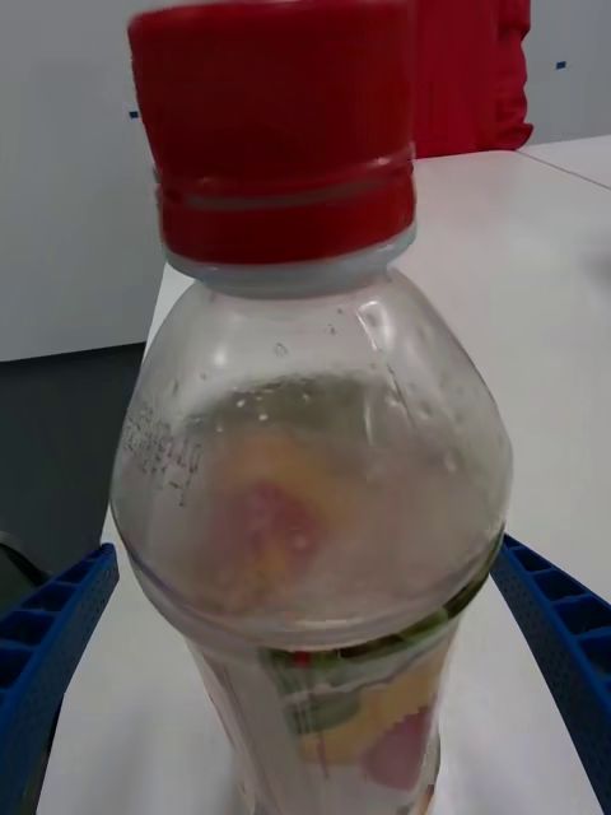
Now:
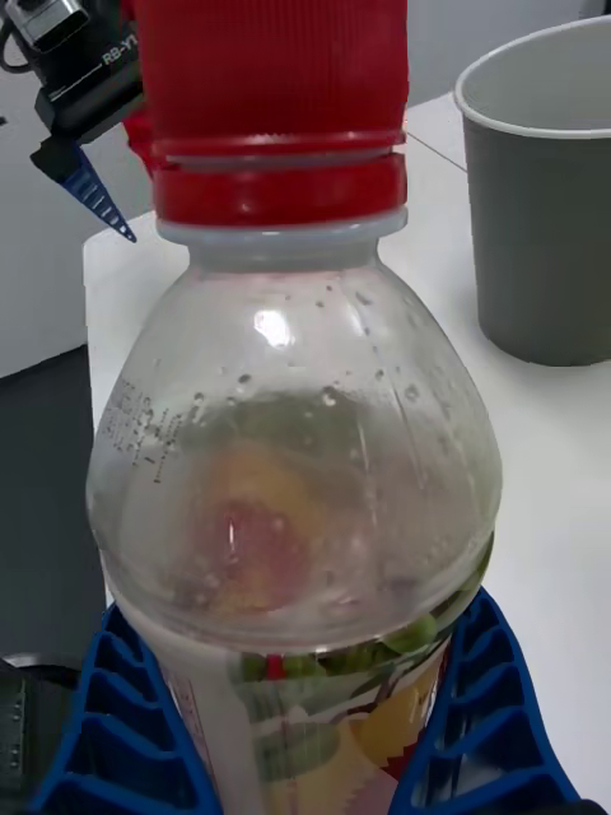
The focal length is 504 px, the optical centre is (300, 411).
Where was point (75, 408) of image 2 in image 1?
[111, 397]
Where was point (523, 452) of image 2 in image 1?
out of view
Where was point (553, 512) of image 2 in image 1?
out of view
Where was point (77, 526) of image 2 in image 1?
[75, 507]
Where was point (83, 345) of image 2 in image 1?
[136, 344]
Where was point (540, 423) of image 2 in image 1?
out of view
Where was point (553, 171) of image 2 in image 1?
out of view
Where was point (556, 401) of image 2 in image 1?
out of view
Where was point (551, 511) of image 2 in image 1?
out of view
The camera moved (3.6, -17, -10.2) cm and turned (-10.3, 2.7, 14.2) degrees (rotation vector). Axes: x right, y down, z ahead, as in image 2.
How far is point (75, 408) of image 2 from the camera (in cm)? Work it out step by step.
Match in image 1: (111, 397)
Lens distortion: small
Without the rotation = (111, 397) rotated by (10.3, -2.7, -14.2) degrees = (72, 357)
Disparity in y = 357 - 408 = -51 px
Pixels from centre = 357 - 411 = -54 px
Depth = (focal length * move down - pixels from centre * move ahead) / disparity = (504 * (-17) - (-54) * (-10.2)) / (-51) = (-8568 - 550.8) / (-51) = -9118.8 / (-51) = 178.8 cm
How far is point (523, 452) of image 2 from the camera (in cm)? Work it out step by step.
Match in image 1: out of view, so can't triangulate
Depth: about 43.0 cm
